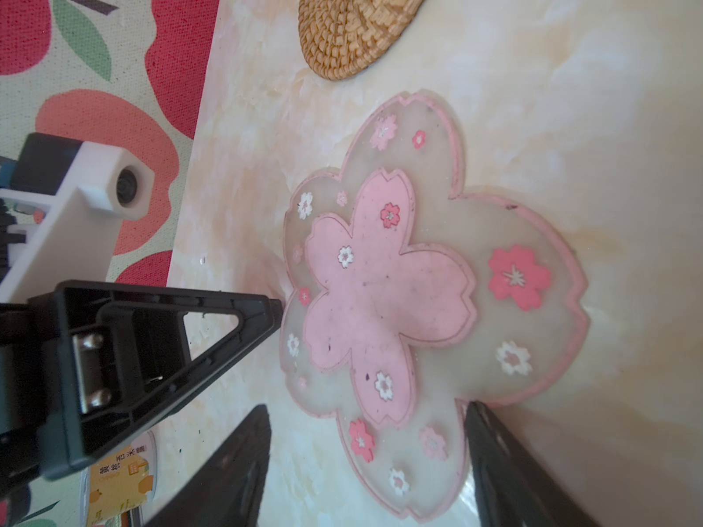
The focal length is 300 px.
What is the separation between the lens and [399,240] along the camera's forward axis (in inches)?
4.82

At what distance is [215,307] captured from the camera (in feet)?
0.512

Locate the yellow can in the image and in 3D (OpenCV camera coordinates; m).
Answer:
(119, 478), at (-0.266, 0.231, 0.357)

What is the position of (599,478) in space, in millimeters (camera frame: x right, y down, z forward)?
(62, 50, 73)

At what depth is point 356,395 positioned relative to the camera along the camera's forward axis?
0.135 m

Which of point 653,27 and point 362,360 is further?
point 362,360

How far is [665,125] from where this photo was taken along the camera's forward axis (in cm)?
6.7

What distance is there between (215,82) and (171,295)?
0.251m

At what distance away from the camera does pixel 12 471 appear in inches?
4.17

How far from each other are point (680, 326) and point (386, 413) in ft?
0.309

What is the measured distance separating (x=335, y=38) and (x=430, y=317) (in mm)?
147

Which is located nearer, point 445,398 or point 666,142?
point 666,142

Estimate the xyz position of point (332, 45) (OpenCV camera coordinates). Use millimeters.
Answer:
(-10, -112, 161)

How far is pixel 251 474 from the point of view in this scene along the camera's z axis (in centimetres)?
8.7

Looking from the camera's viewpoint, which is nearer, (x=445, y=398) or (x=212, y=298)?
(x=445, y=398)

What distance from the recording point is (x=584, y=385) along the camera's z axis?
0.076 meters

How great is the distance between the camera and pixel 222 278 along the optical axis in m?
0.255

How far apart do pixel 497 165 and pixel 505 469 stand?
0.083 m
